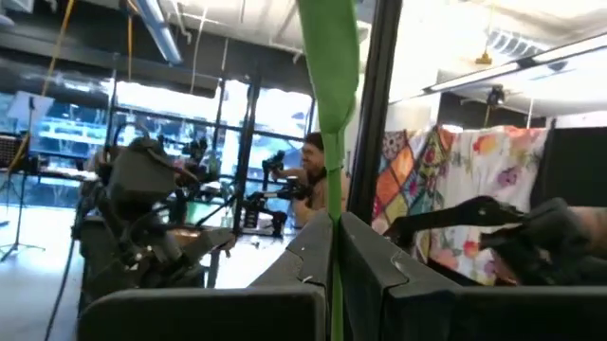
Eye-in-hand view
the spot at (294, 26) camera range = 431cm.
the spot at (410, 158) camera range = 290cm.
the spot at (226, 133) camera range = 449cm.
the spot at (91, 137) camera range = 400cm.
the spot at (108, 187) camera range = 36cm.
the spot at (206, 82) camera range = 444cm.
